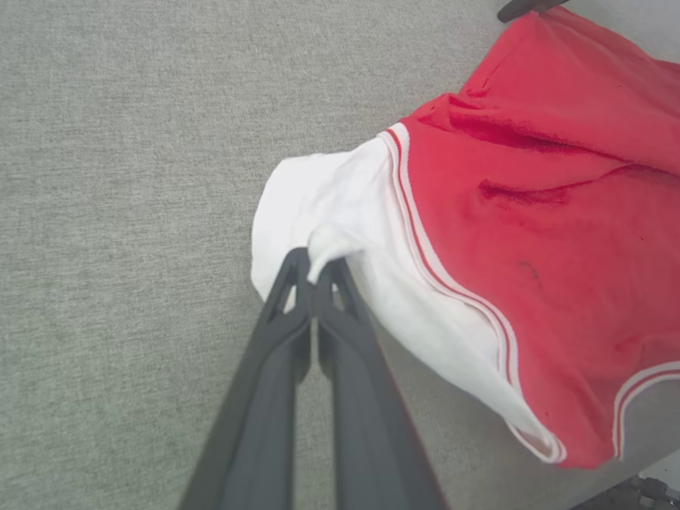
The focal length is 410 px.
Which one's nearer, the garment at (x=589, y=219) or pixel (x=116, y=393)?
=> pixel (x=116, y=393)
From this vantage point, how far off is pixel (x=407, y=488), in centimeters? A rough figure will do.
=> 6 centimeters
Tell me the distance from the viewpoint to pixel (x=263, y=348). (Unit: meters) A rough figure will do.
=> 0.07 meters
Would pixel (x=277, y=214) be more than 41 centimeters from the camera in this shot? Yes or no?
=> no
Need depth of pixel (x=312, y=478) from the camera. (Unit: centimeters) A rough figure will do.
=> 16 centimeters
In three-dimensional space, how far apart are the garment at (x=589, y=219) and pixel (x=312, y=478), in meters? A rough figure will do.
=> 0.20 meters
